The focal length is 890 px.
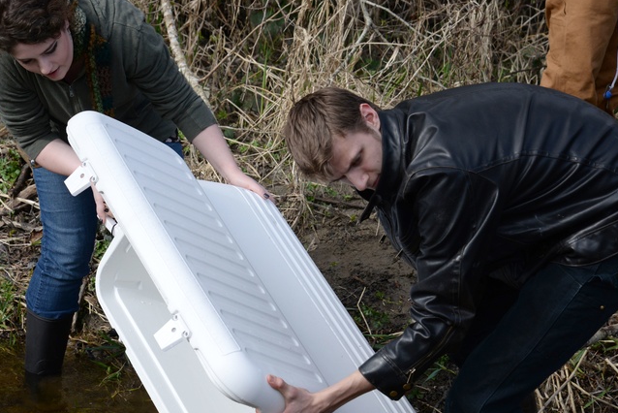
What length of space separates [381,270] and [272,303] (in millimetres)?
1346

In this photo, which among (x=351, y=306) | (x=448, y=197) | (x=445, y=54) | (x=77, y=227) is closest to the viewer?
(x=448, y=197)

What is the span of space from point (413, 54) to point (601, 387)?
226 cm

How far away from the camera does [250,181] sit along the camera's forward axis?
304 cm

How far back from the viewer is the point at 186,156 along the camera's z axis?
466cm

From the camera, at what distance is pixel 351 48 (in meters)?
4.79

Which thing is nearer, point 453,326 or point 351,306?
point 453,326

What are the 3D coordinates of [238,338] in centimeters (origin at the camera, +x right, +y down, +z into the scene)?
(-17, 32, 212)

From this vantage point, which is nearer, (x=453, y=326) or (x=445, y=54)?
(x=453, y=326)

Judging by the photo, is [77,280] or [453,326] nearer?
[453,326]

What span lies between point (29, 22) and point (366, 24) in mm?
2807

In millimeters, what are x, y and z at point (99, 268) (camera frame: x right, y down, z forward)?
(-640, 188, 2680)

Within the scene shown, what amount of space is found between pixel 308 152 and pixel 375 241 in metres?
2.04

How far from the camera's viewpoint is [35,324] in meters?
3.19

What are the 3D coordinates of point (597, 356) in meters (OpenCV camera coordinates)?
(1.01, 0.53, 3.20)

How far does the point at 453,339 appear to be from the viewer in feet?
6.92

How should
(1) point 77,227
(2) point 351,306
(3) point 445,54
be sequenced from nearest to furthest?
(1) point 77,227 → (2) point 351,306 → (3) point 445,54

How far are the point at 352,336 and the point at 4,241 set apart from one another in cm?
214

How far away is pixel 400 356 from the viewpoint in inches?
82.2

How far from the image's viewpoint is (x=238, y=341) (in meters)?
2.10

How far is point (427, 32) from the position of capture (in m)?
4.95

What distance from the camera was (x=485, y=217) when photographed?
1.99 meters

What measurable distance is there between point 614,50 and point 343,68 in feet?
4.72
